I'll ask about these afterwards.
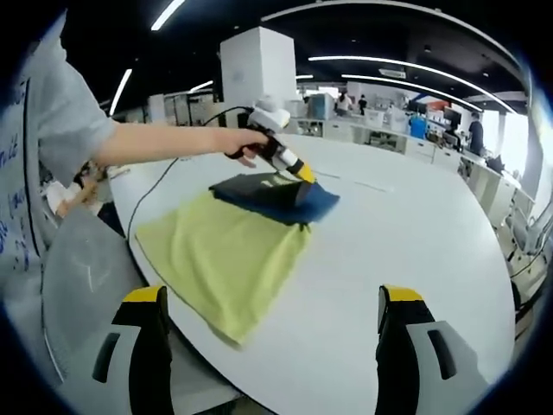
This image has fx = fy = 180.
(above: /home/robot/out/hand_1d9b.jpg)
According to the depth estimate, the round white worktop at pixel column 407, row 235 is 0.31 m from the camera.
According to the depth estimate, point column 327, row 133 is 2.33 m from the camera.
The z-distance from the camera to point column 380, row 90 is 4.66 m.
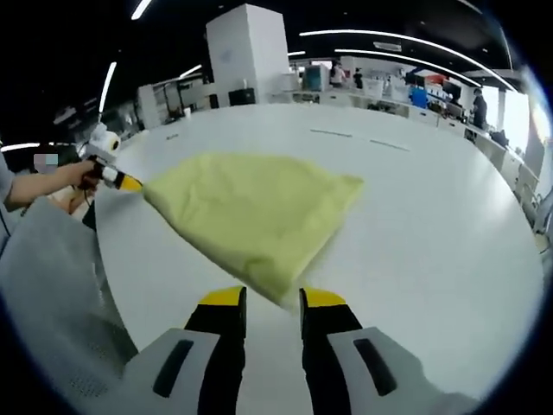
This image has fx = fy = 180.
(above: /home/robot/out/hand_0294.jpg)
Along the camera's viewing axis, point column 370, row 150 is 0.35 m out.
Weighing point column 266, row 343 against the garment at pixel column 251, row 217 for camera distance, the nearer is point column 266, row 343.
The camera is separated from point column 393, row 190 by 0.23 m.
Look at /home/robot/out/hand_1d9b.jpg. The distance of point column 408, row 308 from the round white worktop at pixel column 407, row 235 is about 0.32 m.
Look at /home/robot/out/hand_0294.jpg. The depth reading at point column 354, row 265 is 0.15 m.
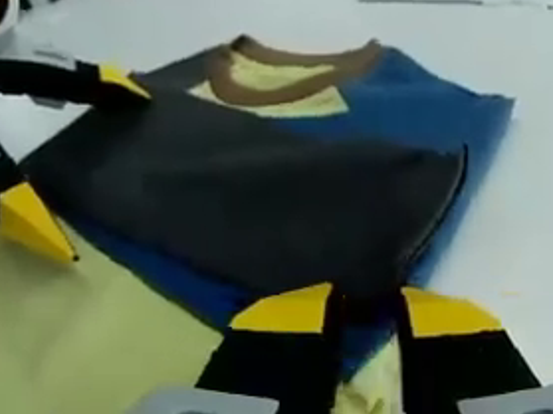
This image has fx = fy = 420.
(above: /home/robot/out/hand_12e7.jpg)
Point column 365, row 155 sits 0.19 m from the camera.
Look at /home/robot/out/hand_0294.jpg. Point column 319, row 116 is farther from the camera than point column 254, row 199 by 0.41 m.
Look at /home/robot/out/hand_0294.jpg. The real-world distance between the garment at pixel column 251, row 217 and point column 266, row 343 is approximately 0.14 m.
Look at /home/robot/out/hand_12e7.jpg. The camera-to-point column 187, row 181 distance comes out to 0.23 m.
